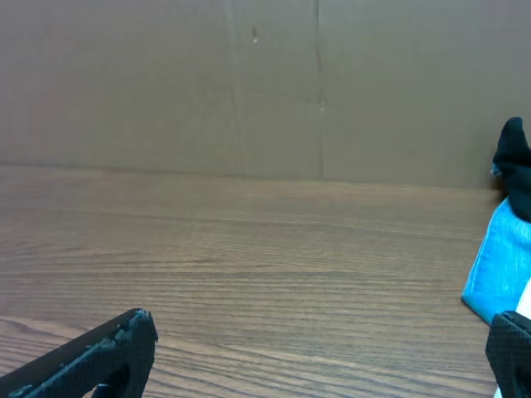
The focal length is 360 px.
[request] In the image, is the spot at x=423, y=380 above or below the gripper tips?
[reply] below
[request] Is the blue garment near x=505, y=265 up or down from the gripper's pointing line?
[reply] down
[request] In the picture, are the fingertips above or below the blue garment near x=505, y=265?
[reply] below
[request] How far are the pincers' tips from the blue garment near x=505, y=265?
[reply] 14.6 inches
